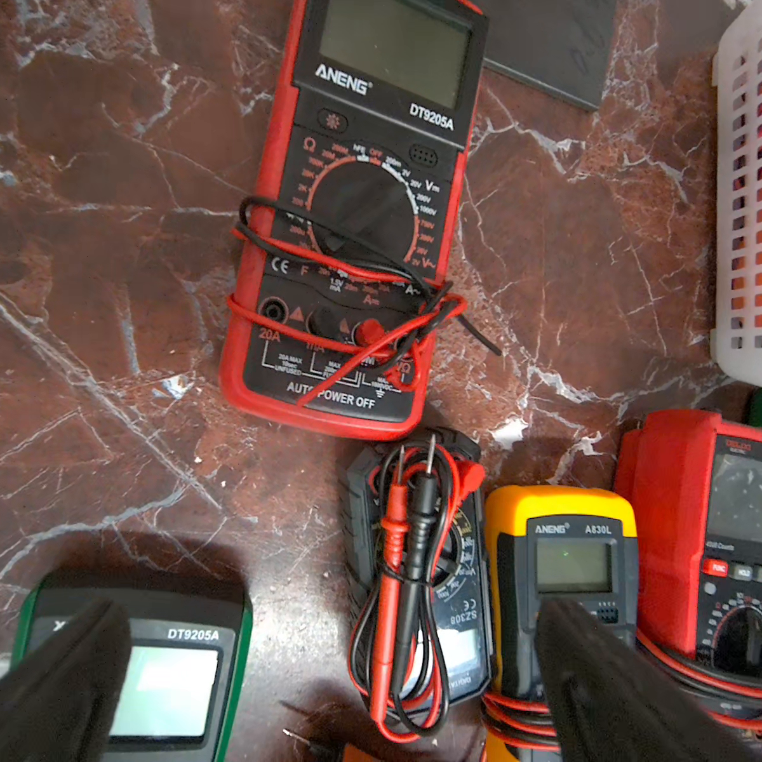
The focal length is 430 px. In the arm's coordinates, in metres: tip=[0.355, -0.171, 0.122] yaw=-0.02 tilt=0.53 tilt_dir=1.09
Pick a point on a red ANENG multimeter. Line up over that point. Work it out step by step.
Red ANENG multimeter: at (357, 218)
Where the gripper would land: (271, 493)
Error right in the picture ~ 0.031 m
Error up in the picture ~ 0.110 m
Picture right, in the arm's axes = (cos(yaw), sin(yaw)) = (cos(-0.02), sin(-0.02)) = (1.000, -0.020)
Picture up, in the arm's axes = (-sin(yaw), cos(yaw)) = (0.020, 1.000)
Move = error right * picture right + error up * picture up = 0.031 * (1.000, -0.020) + 0.110 * (0.020, 1.000) = (0.033, 0.109) m
Target = tip + move = (0.355, -0.171) + (0.033, 0.109) = (0.388, -0.062) m
Length of the move = sqrt(0.033**2 + 0.109**2) = 0.114 m
Lined up already (within 0.02 m)? 0.114 >= 0.02, so no
